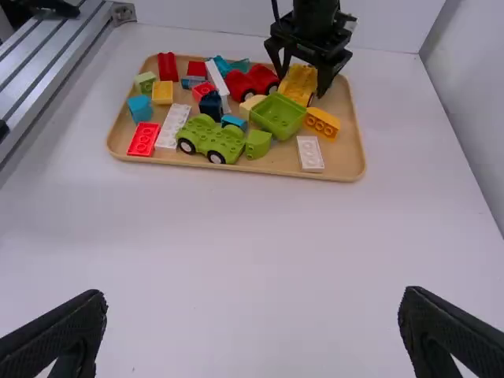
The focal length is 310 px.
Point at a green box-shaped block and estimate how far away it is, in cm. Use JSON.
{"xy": [257, 142], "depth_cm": 43.2}
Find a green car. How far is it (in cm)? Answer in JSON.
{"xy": [201, 135], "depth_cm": 44.1}
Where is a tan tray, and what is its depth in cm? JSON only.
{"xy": [343, 155], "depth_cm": 47.2}
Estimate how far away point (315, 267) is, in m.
0.36
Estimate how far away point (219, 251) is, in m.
0.37
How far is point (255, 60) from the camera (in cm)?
61.6
